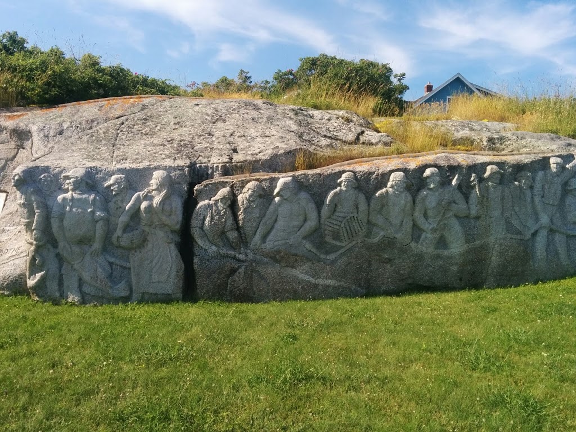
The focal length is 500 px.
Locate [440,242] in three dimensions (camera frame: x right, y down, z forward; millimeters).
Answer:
(2368, 407, 7801)

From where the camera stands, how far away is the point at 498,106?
12.5 metres

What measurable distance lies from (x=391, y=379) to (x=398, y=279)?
3124mm

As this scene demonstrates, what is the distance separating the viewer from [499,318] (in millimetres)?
6328

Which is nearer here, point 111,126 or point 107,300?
point 107,300

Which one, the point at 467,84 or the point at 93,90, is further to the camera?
the point at 467,84

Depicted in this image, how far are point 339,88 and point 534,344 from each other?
30.5 feet

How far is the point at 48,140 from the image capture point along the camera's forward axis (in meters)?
8.51

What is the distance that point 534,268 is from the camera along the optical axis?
8109 millimetres

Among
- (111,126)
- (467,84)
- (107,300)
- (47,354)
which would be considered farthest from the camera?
(467,84)

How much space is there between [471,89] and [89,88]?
59.9 ft

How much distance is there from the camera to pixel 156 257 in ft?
24.0

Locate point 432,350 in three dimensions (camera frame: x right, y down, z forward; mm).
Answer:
(1553, 1445, 5375)

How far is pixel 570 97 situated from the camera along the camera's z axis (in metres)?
12.3

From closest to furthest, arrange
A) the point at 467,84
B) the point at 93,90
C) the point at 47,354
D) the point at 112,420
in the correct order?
1. the point at 112,420
2. the point at 47,354
3. the point at 93,90
4. the point at 467,84

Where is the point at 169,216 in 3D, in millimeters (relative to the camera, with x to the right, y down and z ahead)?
(-1706, 12, 7223)

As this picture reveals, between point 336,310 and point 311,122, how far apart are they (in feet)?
13.8

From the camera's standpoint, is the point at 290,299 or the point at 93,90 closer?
the point at 290,299

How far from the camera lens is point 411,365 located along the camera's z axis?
5.09m

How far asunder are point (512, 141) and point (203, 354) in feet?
24.9

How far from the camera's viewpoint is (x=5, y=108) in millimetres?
9906

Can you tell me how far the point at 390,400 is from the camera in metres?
4.46

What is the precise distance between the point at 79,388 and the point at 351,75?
12339mm
